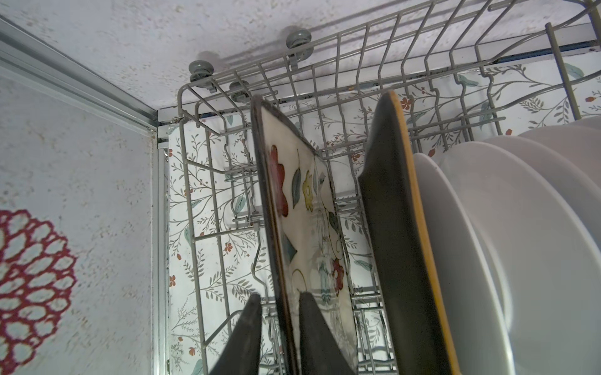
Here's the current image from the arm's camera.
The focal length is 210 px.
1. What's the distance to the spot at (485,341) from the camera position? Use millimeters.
Estimated at 102 mm.
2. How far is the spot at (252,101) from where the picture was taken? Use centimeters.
It's about 8.9 cm away.
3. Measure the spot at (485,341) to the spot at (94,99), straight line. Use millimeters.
roughly 458 mm
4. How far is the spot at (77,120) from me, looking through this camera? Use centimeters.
I'd say 29.9 cm.
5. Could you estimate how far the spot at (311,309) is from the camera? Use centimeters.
Approximately 8.0 cm.
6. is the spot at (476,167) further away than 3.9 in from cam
yes
